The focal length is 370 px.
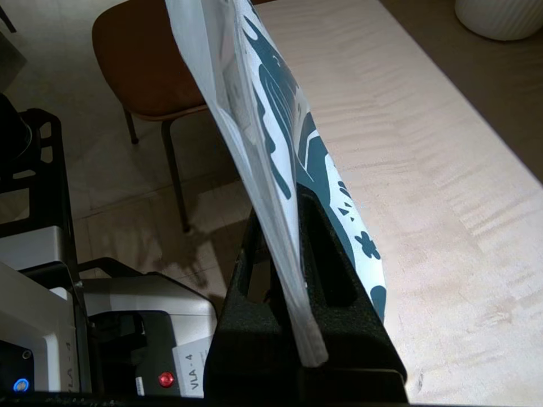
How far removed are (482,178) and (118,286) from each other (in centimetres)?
72.8

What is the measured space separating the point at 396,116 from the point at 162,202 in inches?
38.85

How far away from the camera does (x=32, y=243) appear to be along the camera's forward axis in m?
0.452

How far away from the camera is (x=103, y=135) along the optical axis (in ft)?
4.399

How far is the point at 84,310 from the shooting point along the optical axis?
1.548 ft

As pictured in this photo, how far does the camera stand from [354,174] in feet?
0.989

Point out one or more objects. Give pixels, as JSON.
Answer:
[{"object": "bag", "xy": [275, 113]}]

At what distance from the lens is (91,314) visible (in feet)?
2.447

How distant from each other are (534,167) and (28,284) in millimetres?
468

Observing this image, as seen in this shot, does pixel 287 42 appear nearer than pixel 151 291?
Yes

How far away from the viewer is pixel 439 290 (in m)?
0.257

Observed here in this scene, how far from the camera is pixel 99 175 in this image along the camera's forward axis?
124.9cm

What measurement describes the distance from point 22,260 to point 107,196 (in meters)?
0.812

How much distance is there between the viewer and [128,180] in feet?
4.062

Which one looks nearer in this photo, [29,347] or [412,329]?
[412,329]

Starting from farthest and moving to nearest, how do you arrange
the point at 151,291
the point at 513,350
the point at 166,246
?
1. the point at 166,246
2. the point at 151,291
3. the point at 513,350

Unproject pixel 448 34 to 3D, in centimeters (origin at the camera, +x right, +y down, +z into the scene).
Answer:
(18.8, -18.1, 39.3)

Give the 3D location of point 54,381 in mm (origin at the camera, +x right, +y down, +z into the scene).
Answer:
(-219, 179, 352)
